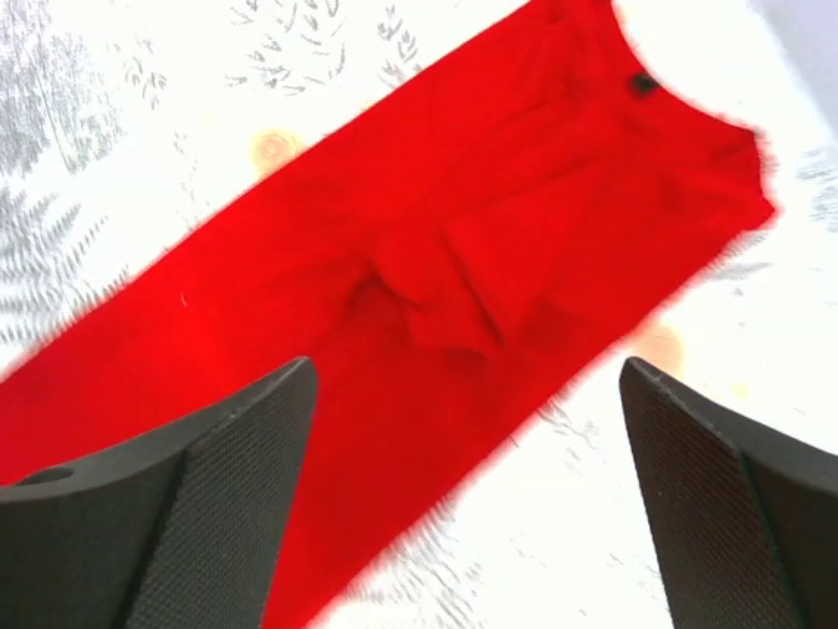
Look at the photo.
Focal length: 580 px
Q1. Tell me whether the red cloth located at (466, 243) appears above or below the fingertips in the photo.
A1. above

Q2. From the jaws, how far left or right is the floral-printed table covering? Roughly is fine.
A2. 8 in to the left

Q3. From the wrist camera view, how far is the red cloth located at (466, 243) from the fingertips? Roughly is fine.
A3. 9 in

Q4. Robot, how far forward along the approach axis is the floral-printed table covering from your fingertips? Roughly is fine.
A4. 12 in

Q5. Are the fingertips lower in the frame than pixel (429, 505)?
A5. no

